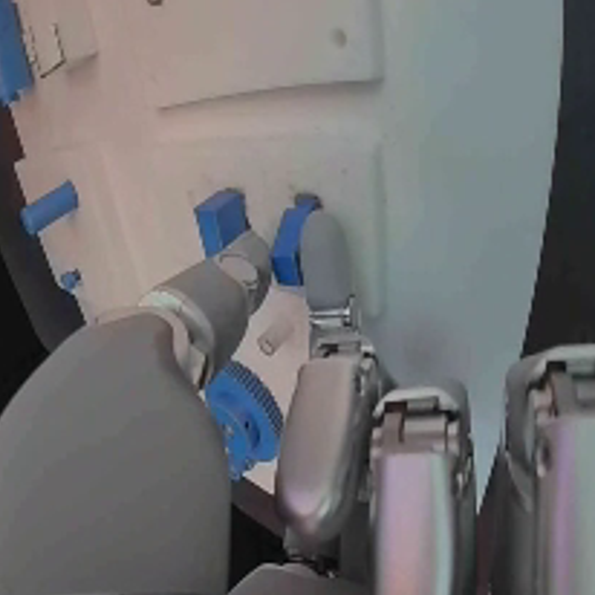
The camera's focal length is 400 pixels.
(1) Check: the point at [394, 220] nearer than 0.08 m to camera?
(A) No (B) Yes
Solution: (A) No
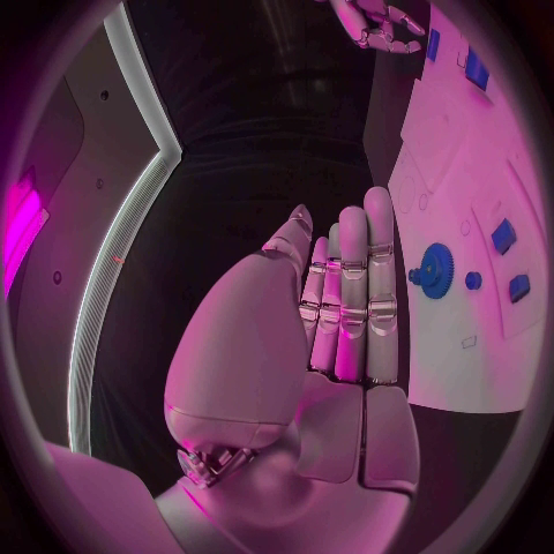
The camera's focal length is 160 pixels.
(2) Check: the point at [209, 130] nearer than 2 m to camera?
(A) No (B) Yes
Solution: (B) Yes
